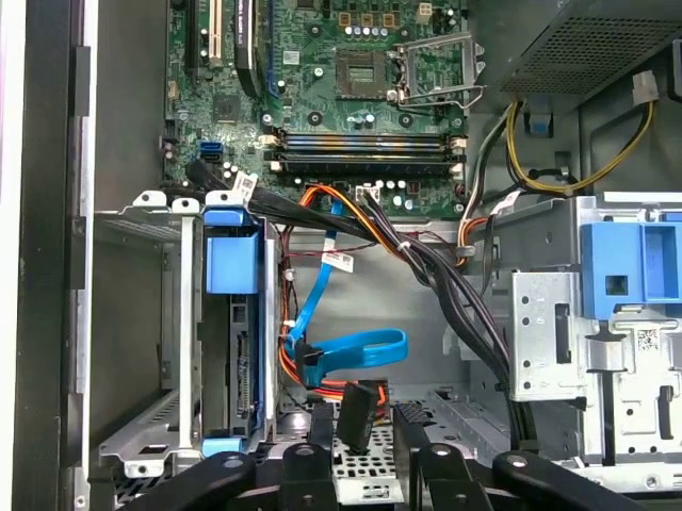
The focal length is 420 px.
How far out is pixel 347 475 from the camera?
0.620 ft

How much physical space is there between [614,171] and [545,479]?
0.291 metres

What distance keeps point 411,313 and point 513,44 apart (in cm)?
21.3

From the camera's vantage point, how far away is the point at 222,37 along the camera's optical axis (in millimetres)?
335

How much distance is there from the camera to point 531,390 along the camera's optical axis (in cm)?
19.7

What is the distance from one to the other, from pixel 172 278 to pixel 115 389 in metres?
0.117

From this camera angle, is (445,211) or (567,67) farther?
(445,211)

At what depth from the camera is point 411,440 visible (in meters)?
0.123

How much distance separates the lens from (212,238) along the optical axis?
195 mm

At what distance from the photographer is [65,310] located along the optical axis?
177 millimetres

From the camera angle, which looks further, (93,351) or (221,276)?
(93,351)

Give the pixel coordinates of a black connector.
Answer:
(358, 409)

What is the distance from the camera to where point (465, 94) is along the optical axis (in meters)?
0.336

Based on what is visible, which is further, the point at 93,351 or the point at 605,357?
the point at 93,351

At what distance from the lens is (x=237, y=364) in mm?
199

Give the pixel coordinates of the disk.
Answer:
(231, 266)

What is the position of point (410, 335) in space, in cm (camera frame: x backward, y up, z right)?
(-35.8, -6.4, 6.1)

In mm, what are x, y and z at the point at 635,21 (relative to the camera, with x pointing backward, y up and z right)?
(-235, 134, 167)

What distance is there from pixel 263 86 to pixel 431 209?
164 mm
